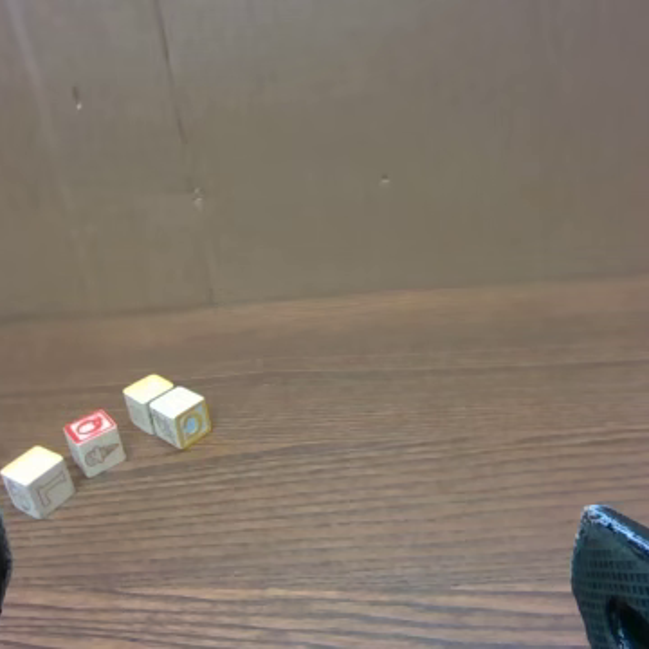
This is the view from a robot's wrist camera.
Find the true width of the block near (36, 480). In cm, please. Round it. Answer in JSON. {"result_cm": 4}
